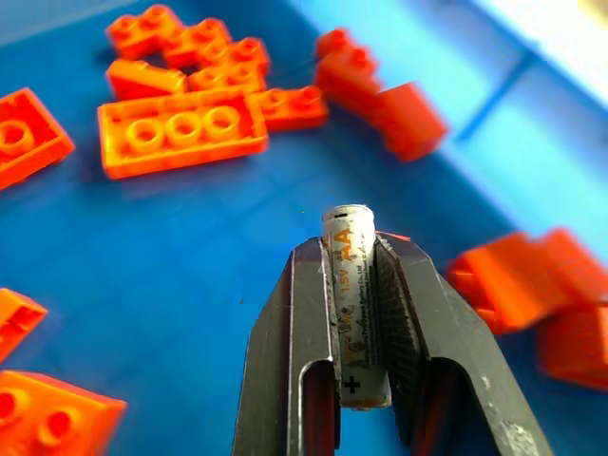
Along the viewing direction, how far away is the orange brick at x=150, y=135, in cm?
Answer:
Approx. 15.4 cm.
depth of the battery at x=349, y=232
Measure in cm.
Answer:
Approx. 9.0 cm.
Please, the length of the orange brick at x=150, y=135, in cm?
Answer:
Approx. 6.4 cm.
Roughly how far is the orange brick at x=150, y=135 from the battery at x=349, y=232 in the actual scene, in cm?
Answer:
Approx. 10.4 cm.
